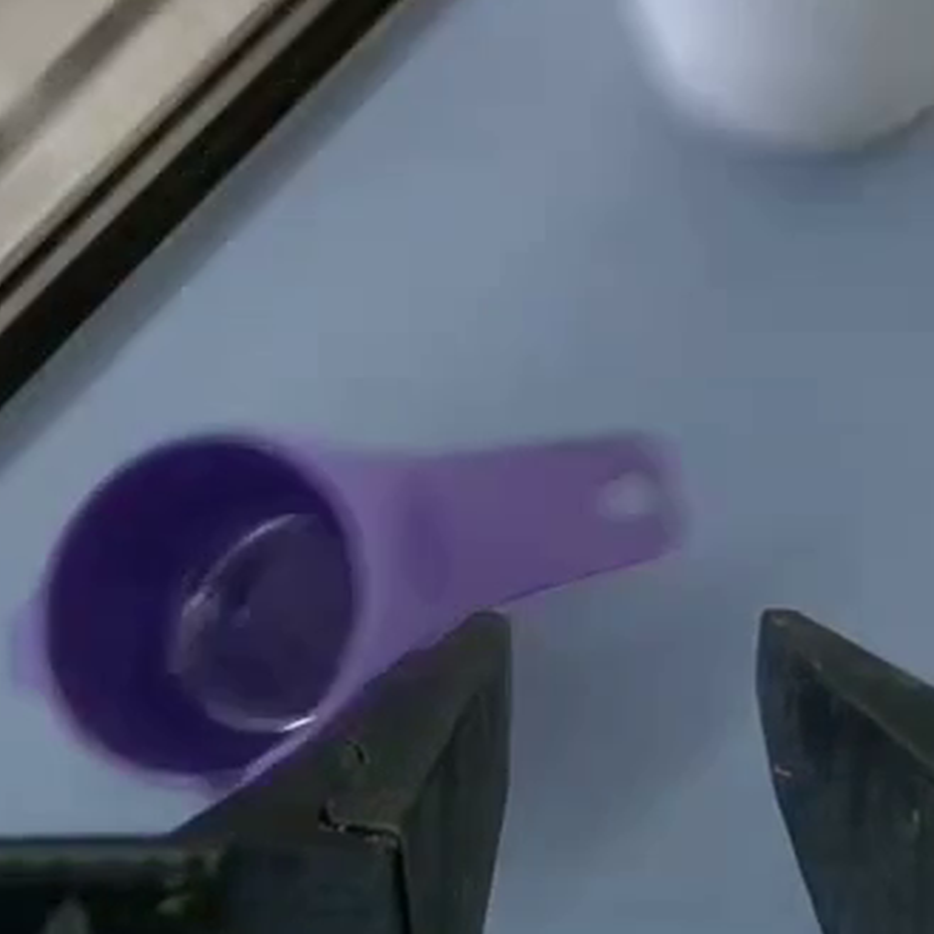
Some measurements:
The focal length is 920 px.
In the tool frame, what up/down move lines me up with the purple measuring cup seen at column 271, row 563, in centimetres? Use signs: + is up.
-4.2
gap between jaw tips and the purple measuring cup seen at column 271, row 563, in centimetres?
14.7
